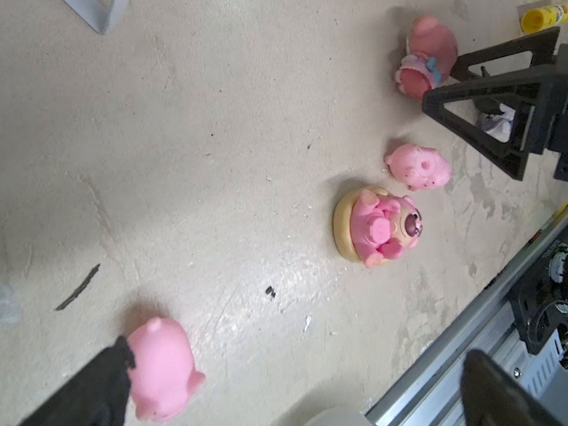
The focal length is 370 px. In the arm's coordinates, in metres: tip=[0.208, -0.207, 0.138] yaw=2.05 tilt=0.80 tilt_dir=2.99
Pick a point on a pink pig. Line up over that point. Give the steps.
Pink pig: pixel (162, 372)
Spot straight below the gripper: (170, 294)
Offset right in the image ≈ -0.008 m
Offset up in the image ≈ -0.028 m
Image right, in the arm's axes = (cos(yaw), sin(yaw)) = (cos(2.05), sin(2.05)) = (-0.461, 0.887)
Image up, in the arm's axes = (-sin(yaw), cos(yaw)) = (-0.887, -0.461)
Move = offset right × image right + offset up × image up = -0.008 × (-0.461, 0.887) + (-0.028) × (-0.887, -0.461) = (0.029, 0.006) m
Target = tip + move = (0.208, -0.207) + (0.029, 0.006) = (0.237, -0.201) m
Distance to move = √(0.029² + 0.006²) = 0.030 m
Lined up before the move (within 0.02 m)? 0.030 ≥ 0.02, so no
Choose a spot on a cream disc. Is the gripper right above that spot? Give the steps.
Cream disc: pixel (342, 225)
Spot straight below the gripper: (170, 294)
Offset right in the image ≈ 0.111 m
Offset up in the image ≈ 0.034 m
Image right, in the arm's axes = (cos(yaw), sin(yaw)) = (cos(2.05), sin(2.05)) = (-0.461, 0.887)
Image up, in the arm's axes = (-sin(yaw), cos(yaw)) = (-0.887, -0.461)
Move = offset right × image right + offset up × image up = 0.111 × (-0.461, 0.887) + 0.034 × (-0.887, -0.461) = (-0.081, 0.083) m
Target = tip + move = (0.208, -0.207) + (-0.081, 0.083) = (0.127, -0.124) m
Distance to move = √((-0.081)² + 0.083²) = 0.116 m
Lined up (within 0.02 m)? 0.116 ≥ 0.02, so no
